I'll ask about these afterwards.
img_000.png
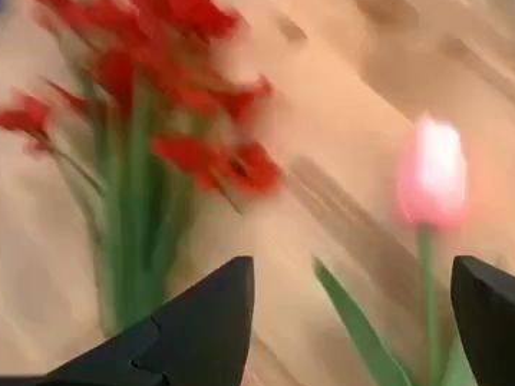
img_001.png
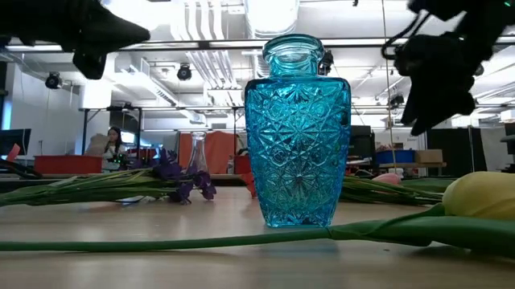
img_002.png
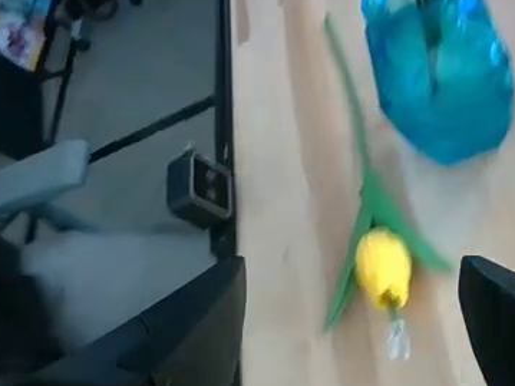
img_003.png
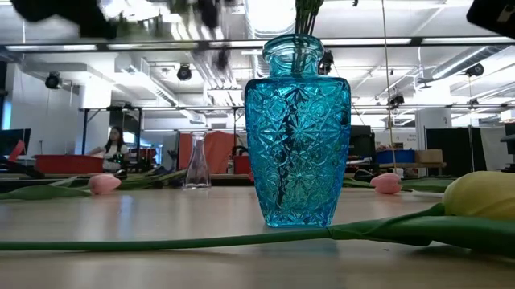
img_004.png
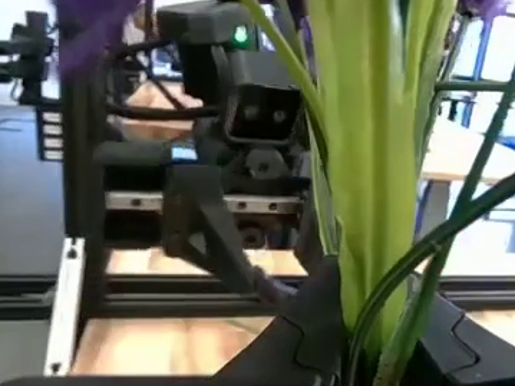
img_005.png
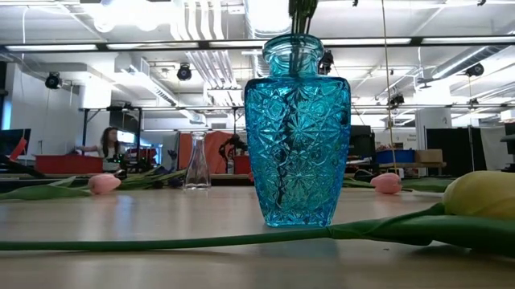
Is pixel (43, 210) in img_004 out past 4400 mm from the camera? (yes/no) No
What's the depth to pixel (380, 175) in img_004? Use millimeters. Somewhere near 78 mm.
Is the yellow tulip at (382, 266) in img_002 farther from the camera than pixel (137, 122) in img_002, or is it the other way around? Pixel (137, 122) in img_002 is more distant.
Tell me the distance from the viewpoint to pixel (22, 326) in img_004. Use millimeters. About 576 mm.
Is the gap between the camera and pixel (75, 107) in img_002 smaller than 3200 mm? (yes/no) Yes
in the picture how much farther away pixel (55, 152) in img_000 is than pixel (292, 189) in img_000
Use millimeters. 51 mm behind.
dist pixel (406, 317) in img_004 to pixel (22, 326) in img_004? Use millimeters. 598 mm or so.
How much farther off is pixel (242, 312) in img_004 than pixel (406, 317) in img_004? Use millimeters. Something like 534 mm.
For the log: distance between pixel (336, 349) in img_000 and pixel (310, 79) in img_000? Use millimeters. The distance is about 129 mm.
